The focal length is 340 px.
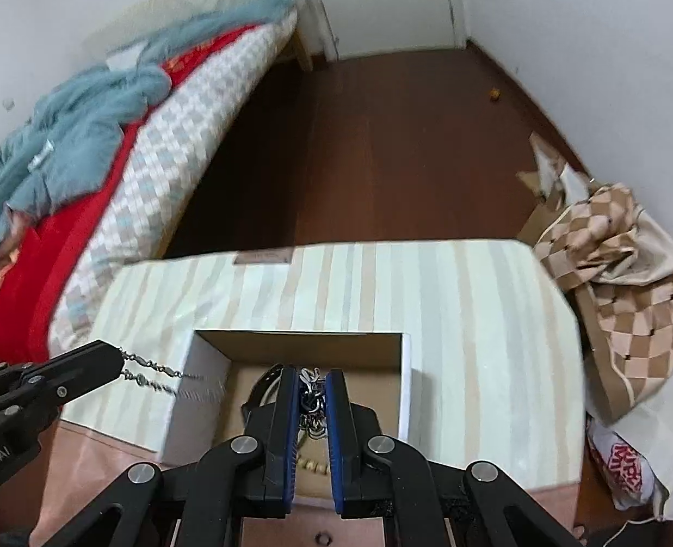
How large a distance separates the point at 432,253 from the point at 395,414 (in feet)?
0.546

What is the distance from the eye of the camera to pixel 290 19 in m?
1.288

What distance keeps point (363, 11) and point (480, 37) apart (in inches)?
28.05

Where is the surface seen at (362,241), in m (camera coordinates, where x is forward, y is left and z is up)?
(0.963, -0.075, 0.091)

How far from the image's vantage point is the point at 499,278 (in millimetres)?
300

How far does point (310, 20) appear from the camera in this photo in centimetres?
165.2

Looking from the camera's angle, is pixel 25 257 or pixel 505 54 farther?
pixel 505 54

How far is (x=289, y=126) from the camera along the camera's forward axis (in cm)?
144.0

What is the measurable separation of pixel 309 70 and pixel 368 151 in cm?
109.3

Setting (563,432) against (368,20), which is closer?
(563,432)

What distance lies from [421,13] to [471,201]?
1513 millimetres

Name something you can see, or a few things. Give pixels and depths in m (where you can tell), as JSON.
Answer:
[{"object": "box", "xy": [300, 340], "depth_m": 0.248}, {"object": "black strap", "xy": [265, 383], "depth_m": 0.276}, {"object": "thin beaded chain", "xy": [158, 367]}, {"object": "desk", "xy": [477, 315], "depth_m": 0.287}]

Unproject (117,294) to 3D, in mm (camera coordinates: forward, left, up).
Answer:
(410, 316, -27)

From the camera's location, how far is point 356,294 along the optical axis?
0.330 metres

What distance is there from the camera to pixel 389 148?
1192 millimetres

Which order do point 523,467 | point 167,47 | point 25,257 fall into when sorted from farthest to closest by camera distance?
point 167,47, point 25,257, point 523,467

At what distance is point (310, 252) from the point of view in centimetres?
37.3

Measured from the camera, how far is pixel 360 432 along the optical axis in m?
0.081
